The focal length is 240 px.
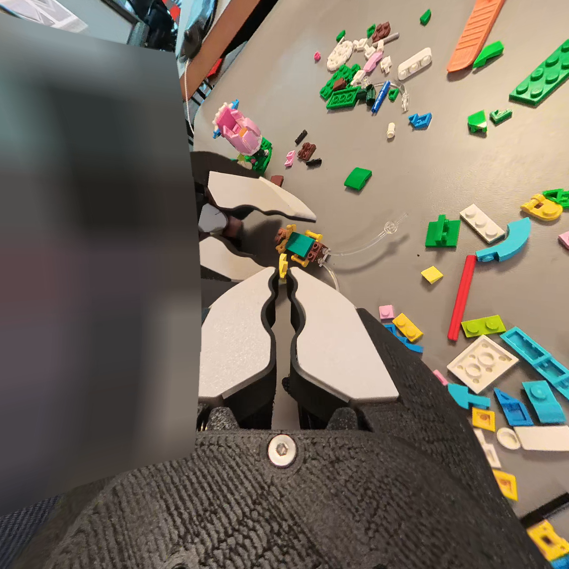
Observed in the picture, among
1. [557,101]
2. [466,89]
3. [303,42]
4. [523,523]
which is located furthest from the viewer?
[303,42]

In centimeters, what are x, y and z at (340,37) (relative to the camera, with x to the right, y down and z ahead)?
(5.9, -26.2, 25.3)

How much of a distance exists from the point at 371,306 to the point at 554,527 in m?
0.116

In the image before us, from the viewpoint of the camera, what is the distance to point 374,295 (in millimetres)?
164

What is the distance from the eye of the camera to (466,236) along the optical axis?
5.43 inches

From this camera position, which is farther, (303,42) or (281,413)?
(303,42)

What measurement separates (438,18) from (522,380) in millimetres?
263

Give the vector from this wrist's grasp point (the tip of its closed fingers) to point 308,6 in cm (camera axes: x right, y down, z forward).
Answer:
(3.2, -35.7, 17.2)

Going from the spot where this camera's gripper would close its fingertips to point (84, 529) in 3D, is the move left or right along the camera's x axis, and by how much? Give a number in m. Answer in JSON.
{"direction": "left", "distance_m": 0.033}

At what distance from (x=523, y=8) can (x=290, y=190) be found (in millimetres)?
189

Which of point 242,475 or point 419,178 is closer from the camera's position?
point 242,475

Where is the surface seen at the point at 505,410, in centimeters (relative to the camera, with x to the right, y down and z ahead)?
(10.0, 5.7, 10.8)

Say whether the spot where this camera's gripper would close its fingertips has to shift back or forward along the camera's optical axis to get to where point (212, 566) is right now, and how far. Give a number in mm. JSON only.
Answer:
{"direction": "back", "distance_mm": 107}

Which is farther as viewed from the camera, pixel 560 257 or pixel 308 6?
pixel 308 6

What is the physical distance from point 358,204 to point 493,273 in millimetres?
101

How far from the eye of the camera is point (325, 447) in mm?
50

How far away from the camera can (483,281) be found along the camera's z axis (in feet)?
0.420

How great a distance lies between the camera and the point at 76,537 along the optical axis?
3.8cm

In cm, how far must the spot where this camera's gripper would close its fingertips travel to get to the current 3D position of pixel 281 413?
11.9

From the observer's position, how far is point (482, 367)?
0.384 feet

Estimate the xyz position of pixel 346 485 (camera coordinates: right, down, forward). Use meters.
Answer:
(0.012, 0.037, 0.045)

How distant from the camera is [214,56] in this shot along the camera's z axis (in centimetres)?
43.2

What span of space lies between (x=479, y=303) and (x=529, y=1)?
0.631 ft

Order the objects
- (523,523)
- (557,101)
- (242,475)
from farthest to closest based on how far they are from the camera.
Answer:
(557,101) → (523,523) → (242,475)

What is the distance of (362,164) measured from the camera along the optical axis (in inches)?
7.80

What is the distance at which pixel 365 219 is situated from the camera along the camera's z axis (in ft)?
0.599

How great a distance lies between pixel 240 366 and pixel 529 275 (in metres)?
0.144
